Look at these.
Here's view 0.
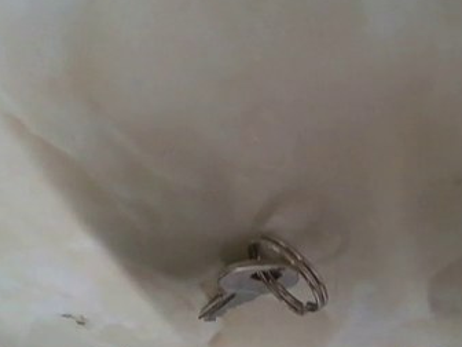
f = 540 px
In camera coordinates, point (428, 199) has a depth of 8 centimetres.
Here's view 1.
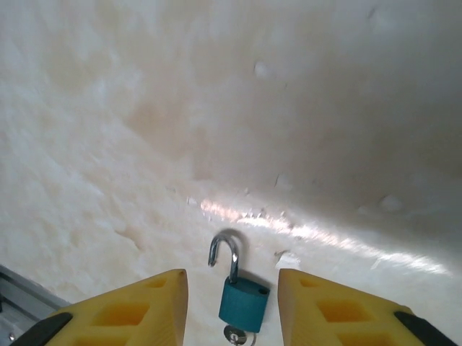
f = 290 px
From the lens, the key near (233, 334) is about 16 centimetres away.
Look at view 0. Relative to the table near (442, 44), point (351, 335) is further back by 5 centimetres.
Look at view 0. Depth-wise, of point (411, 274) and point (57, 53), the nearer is point (57, 53).
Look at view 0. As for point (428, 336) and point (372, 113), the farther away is point (428, 336).
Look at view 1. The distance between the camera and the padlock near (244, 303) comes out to 15 centimetres.
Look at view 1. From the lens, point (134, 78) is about 17 centimetres away.
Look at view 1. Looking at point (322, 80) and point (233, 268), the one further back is point (233, 268).
